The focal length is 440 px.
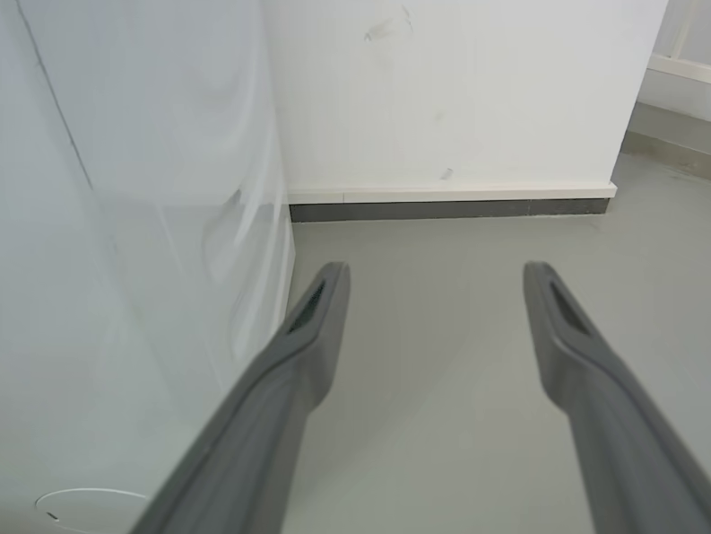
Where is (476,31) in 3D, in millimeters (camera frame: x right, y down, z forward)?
(206, -406, 727)

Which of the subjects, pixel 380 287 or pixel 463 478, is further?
pixel 380 287

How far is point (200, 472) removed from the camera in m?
0.068

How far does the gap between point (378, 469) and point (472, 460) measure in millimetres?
116

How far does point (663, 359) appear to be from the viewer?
62.8 centimetres

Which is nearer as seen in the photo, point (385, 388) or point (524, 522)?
point (524, 522)

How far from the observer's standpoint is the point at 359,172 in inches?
35.48

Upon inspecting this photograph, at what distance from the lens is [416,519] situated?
49.5 cm

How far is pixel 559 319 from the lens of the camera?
0.291ft

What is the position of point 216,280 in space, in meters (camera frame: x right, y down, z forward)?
(-0.119, 0.011, 0.416)

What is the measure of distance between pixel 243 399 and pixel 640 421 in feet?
0.217

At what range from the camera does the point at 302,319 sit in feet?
0.319

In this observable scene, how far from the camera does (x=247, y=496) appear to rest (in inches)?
2.62

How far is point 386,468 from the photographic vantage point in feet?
1.789

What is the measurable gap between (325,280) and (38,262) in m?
0.213

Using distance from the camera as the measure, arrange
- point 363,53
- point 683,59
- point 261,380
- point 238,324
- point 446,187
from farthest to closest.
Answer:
1. point 683,59
2. point 446,187
3. point 363,53
4. point 238,324
5. point 261,380

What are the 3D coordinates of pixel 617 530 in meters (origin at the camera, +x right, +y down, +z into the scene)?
(0.039, 0.040, 0.062)

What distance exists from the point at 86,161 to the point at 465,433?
51.0 centimetres

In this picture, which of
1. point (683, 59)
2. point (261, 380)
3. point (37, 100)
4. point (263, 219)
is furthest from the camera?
point (683, 59)

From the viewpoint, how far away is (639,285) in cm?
75.7

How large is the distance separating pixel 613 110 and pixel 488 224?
338 millimetres

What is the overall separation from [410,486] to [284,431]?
0.509 m

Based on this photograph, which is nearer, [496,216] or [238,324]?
[238,324]
